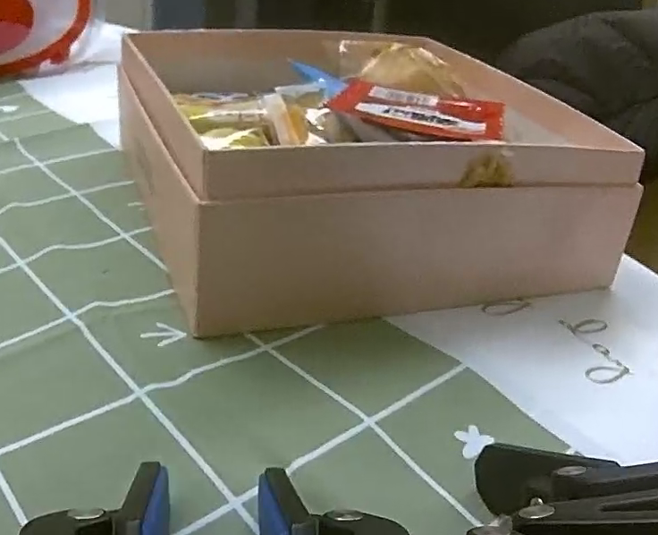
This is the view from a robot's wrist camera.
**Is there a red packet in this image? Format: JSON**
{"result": true}

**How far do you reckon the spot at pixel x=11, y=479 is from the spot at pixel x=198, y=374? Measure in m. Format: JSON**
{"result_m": 0.067}

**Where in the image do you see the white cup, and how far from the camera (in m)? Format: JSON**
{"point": null, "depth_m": null}

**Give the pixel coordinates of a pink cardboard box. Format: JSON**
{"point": [385, 246]}

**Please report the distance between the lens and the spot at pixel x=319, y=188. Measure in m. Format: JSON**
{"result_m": 0.211}

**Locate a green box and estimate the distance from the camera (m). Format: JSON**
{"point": null, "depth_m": null}

